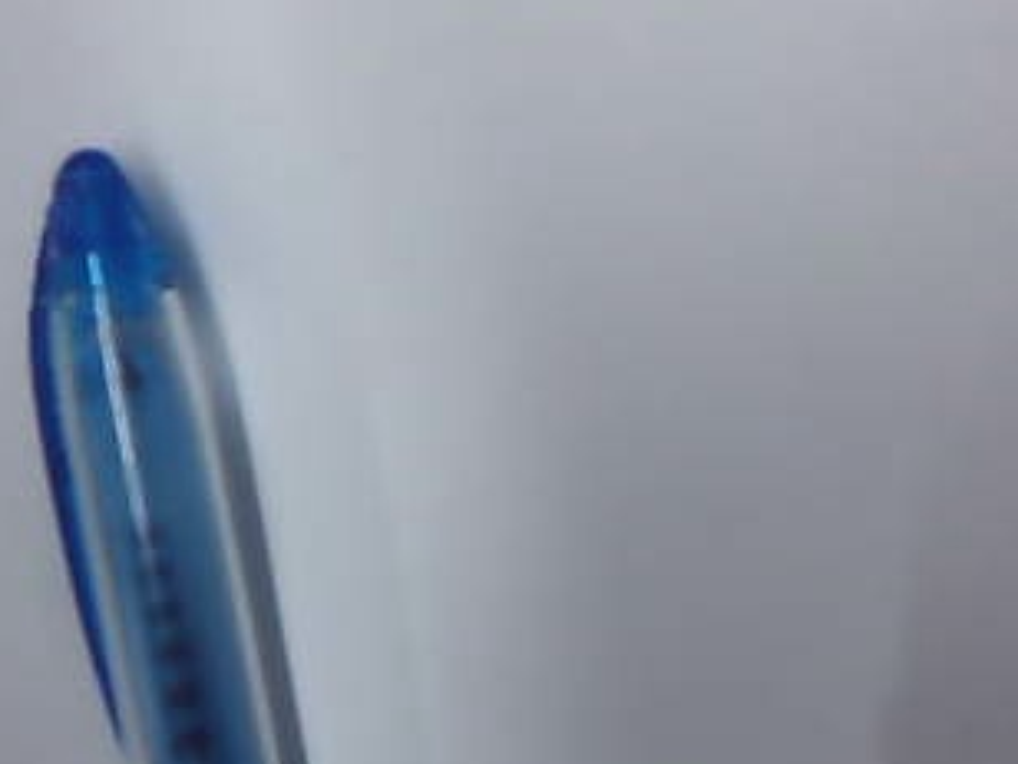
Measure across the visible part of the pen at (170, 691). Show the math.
True size ≈ 1.5 cm
Endpoints: (106, 706), (271, 669)
Size in the image = √((271 − 106)² + (706 − 669)²) = 169 px
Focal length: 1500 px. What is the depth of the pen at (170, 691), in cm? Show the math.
Distance from the camera = focal length × true size / size in the image = 1500 × 1.5 / 169 = 13.3 cm
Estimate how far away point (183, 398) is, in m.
0.133
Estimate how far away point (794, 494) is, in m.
0.131
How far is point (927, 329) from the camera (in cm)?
12.7
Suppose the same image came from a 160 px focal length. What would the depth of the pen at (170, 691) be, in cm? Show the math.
Distance from the camera = focal length × true size / size in the image = 160 × 1.5 / 169 = 1.4 cm
